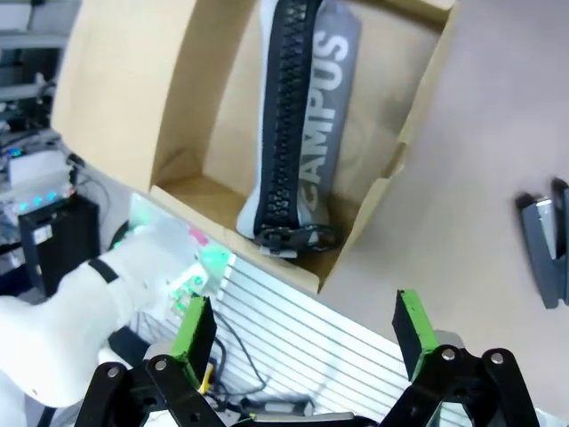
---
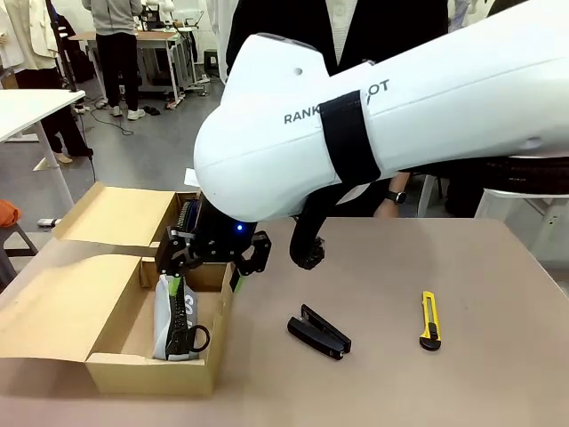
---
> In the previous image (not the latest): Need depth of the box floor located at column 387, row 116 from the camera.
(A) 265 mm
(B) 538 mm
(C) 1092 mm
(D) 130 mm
(A)
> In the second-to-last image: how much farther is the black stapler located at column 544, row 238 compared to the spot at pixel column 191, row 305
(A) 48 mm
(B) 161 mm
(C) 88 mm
(C)
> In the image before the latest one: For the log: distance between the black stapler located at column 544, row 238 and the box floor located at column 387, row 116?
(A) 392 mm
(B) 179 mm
(B)
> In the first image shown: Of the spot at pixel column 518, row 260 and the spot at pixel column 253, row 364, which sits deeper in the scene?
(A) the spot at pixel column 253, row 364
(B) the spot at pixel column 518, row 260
(A)
